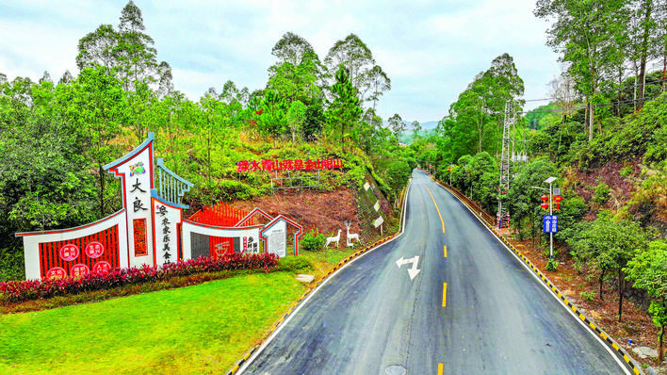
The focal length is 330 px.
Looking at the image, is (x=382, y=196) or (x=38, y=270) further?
(x=382, y=196)

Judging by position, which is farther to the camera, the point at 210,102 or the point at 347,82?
the point at 347,82

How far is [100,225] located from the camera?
12312 millimetres

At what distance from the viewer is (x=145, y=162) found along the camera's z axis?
12.9m

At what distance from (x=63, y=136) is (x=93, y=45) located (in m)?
21.8

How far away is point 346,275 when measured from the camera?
53.2 ft

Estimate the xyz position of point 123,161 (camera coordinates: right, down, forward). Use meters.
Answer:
(-7.78, -0.96, 12.36)

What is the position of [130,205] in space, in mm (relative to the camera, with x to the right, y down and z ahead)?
(-7804, 706, 12797)

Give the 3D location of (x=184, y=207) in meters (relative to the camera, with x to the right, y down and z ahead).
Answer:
(-6.15, 0.83, 13.72)

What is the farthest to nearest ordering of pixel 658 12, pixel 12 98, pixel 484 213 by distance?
pixel 484 213, pixel 658 12, pixel 12 98

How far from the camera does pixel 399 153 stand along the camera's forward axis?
57.0 metres

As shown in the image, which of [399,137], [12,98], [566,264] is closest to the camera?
[12,98]

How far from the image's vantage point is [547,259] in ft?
63.4

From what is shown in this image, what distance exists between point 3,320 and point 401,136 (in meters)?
57.0

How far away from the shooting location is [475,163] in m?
38.0

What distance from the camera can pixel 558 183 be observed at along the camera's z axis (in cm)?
2288

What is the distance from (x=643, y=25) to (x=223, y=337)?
31.6m

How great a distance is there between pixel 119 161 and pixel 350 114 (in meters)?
21.8

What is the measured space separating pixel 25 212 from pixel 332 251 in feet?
46.2

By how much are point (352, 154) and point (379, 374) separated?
25.2 metres

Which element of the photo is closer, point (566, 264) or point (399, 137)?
point (566, 264)

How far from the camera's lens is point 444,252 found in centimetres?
2020

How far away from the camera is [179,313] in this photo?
11109 millimetres
